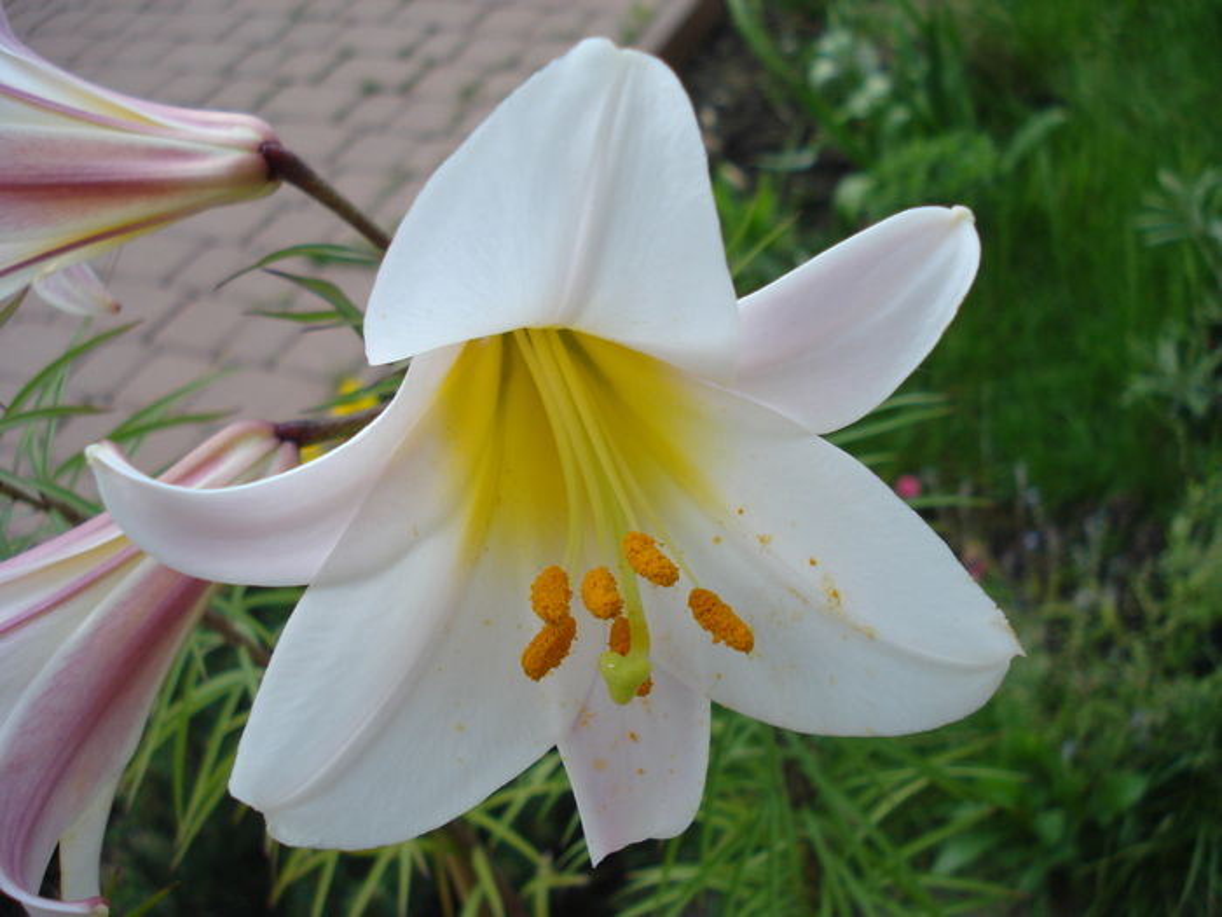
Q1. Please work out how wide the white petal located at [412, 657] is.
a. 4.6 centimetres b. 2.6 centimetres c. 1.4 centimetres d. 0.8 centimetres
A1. a

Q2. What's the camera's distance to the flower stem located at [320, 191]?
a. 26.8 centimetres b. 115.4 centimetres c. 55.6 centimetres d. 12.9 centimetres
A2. a

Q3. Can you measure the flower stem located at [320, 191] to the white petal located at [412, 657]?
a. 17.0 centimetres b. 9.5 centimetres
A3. b

